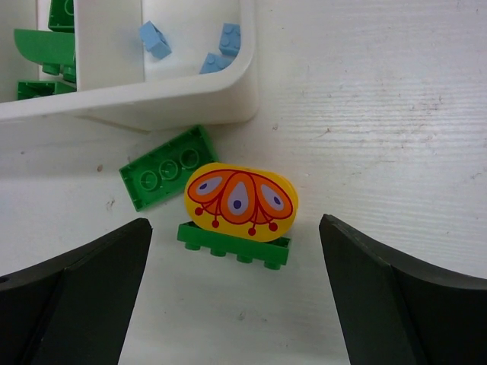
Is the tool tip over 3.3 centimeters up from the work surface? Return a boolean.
true
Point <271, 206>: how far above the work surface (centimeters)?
3.2
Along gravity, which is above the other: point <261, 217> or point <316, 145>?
point <261, 217>
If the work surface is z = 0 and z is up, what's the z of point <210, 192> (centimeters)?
3.1
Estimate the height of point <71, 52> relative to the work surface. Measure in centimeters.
3.7
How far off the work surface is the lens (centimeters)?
19.1
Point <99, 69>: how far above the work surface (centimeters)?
5.3
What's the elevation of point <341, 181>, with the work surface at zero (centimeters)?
0.0
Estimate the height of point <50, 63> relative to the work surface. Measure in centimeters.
3.6
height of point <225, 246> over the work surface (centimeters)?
3.1
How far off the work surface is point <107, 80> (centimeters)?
4.7
